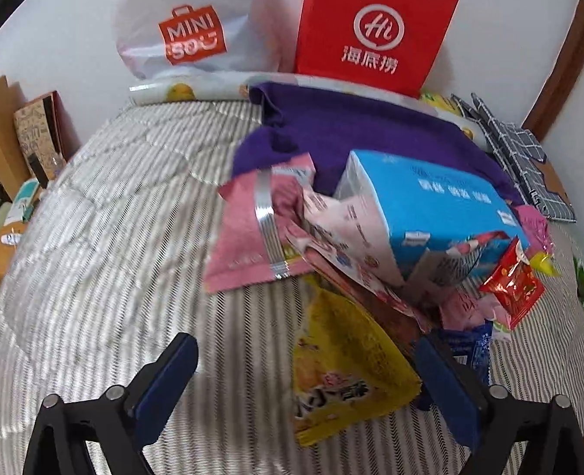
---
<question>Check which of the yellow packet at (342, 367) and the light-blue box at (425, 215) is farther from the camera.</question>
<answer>The light-blue box.</answer>
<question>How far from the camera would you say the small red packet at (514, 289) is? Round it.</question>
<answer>15 centimeters.</answer>
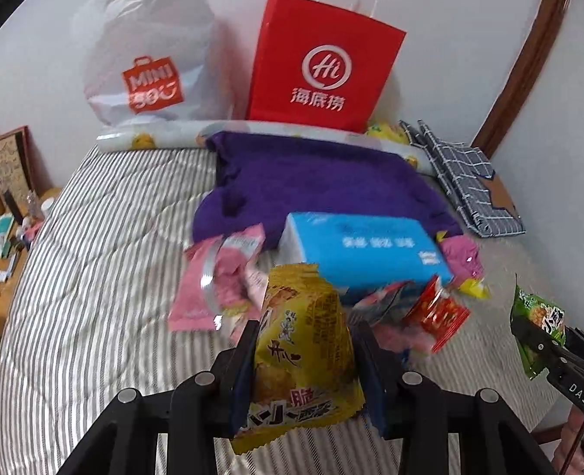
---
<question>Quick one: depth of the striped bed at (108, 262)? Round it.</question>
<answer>22 centimeters.</answer>
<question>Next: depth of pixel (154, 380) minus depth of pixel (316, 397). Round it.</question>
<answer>8 centimeters.</answer>
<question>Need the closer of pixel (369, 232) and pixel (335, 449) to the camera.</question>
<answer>Pixel (335, 449).</answer>
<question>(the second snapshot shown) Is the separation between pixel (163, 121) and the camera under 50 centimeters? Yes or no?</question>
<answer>Yes.</answer>
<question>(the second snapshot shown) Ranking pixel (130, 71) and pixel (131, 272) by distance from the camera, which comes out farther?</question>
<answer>Pixel (130, 71).</answer>
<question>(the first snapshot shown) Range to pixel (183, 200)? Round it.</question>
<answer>21 centimeters.</answer>
